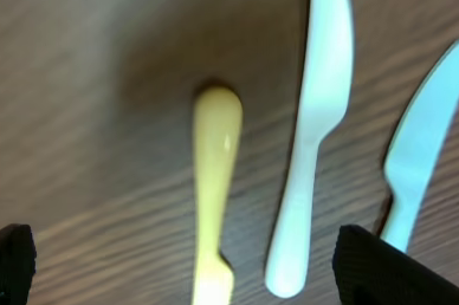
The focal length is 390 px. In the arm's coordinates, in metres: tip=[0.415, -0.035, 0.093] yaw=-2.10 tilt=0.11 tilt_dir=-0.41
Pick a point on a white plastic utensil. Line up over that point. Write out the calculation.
White plastic utensil: pixel (327, 78)
Spot straight below the gripper: (181, 116)
Gap right in the image ≈ 0.067 m
Gap up in the image ≈ 0.021 m
Image right, in the arm's axes = (cos(yaw), sin(yaw)) = (cos(-2.10), sin(-2.10)) = (-0.505, -0.863)
Image up, in the arm's axes = (-sin(yaw), cos(yaw)) = (0.863, -0.505)
Move = gap right × image right + gap up × image up = 0.067 × (-0.505, -0.863) + 0.021 × (0.863, -0.505) = (-0.016, -0.068) m
Target = tip + move = (0.415, -0.035) + (-0.016, -0.068) = (0.399, -0.103) m
Length of the move = √((-0.016)² + (-0.068)²) = 0.070 m
Already lined up (within 0.02 m)? 0.070 ≥ 0.02, so no
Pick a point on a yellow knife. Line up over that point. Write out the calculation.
Yellow knife: pixel (219, 105)
Spot straight below the gripper: (181, 116)
Gap right in the image ≈ 0.018 m
Gap up in the image ≈ 0.007 m
Image right, in the arm's axes = (cos(yaw), sin(yaw)) = (cos(-2.10), sin(-2.10)) = (-0.505, -0.863)
Image up, in the arm's axes = (-sin(yaw), cos(yaw)) = (0.863, -0.505)
Move = gap right × image right + gap up × image up = 0.018 × (-0.505, -0.863) + 0.007 × (0.863, -0.505) = (-0.003, -0.019) m
Target = tip + move = (0.415, -0.035) + (-0.003, -0.019) = (0.412, -0.054) m
Length of the move = √((-0.003)² + (-0.019)²) = 0.019 m
Already lined up (within 0.02 m)? 0.019 < 0.02, so yes
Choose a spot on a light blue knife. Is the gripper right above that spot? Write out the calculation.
Light blue knife: pixel (415, 147)
Spot straight below the gripper: (181, 116)
Gap right in the image ≈ 0.114 m
Gap up in the image ≈ -0.012 m
Image right, in the arm's axes = (cos(yaw), sin(yaw)) = (cos(-2.10), sin(-2.10)) = (-0.505, -0.863)
Image up, in the arm's axes = (-sin(yaw), cos(yaw)) = (0.863, -0.505)
Move = gap right × image right + gap up × image up = 0.114 × (-0.505, -0.863) + (-0.012) × (0.863, -0.505) = (-0.068, -0.092) m
Target = tip + move = (0.415, -0.035) + (-0.068, -0.092) = (0.347, -0.127) m
Length of the move = √((-0.068)² + (-0.092)²) = 0.114 m
Lined up (within 0.02 m)? 0.114 ≥ 0.02, so no
